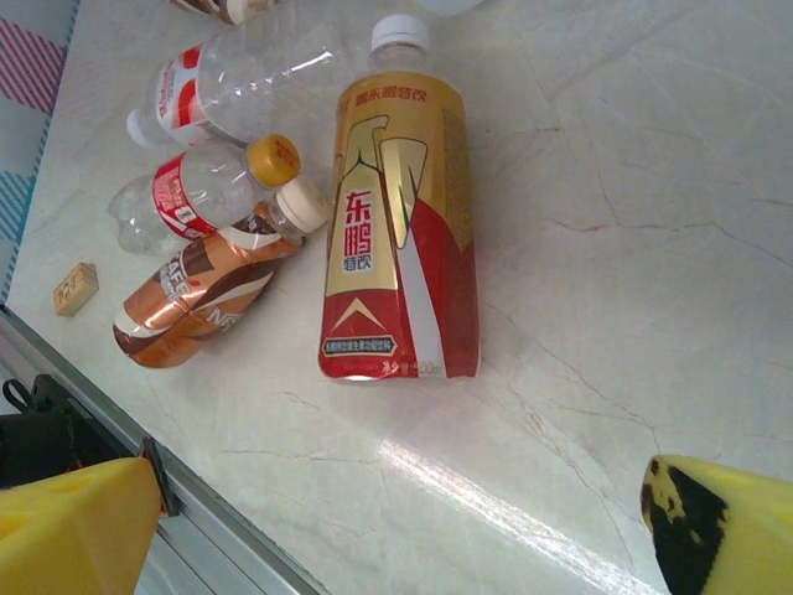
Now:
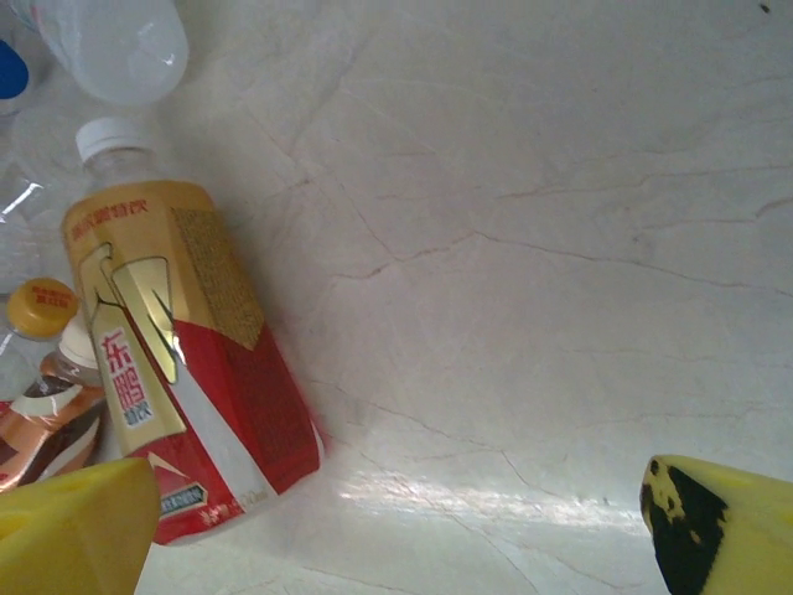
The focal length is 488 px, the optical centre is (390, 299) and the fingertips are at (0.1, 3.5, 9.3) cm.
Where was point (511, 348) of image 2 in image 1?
[703, 339]
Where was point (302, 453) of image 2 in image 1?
[468, 357]
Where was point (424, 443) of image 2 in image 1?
[575, 394]
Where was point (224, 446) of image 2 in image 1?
[422, 316]
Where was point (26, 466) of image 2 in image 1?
[213, 283]
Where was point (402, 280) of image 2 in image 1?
[616, 244]
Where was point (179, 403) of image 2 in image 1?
[399, 266]
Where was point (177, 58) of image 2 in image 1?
out of view
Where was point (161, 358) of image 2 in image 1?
[397, 225]
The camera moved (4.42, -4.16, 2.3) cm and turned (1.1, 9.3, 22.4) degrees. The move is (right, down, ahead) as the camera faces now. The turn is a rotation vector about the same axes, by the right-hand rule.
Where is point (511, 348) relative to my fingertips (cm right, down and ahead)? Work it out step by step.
In image 1: (703, 339)
Lens distortion: small
Corrected for the turn = (703, 339) rotated by (-1.1, -9.3, -22.4) degrees = (597, 247)
Shift in y = 247 - 348 = -101 px
Pixels from centre = 247 - 299 = -52 px
Depth = (focal length × move down - pixels from centre × move ahead) / shift = (488 × (-4.16) - (-52) × 2.3) / (-101) = (-2030.08 - (-119.6)) / (-101) = -1910.48 / (-101) = 18.9 cm
Right of the camera = (x - centre x) × depth / focal length = (511 - 390) × 18.9 / 488 = 4.7 cm
Down from the camera = (y - centre y) × depth / focal length = (348 - 299) × 18.9 / 488 = 1.9 cm
Offset = (right, down, depth) - fingertips = (4.7, 1.9, 18.9) - (0.1, 3.5, 9.3) = (4.6, -1.6, 9.6) cm
Would the fingertips close on that exact spot? no
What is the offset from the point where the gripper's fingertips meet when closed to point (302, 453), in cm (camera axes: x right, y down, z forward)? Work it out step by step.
In image 1: (468, 357)
Lens distortion: small
Corrected for the turn = (468, 357) rotated by (-1.1, -9.3, -22.4) degrees = (408, 347)
Shift in x = 408 - 302 = 106 px
Pixels from centre = 408 - 390 = 18 px
Depth = (focal length × move right - pixels from centre × move ahead) / shift = (488 × 4.42 - 18 × 2.3) / 106 = (2156.96 - 41.4) / 106 = 2115.56 / 106 = 20.0 cm
Right of the camera = (x - centre x) × depth / focal length = (302 - 390) × 20.0 / 488 = -3.6 cm
Down from the camera = (y - centre y) × depth / focal length = (453 - 299) × 20.0 / 488 = 6.3 cm
Offset = (right, down, depth) - fingertips = (-3.6, 6.3, 20.0) - (0.1, 3.5, 9.3) = (-3.7, 2.8, 10.7) cm
Would the fingertips close on that exact spot? no
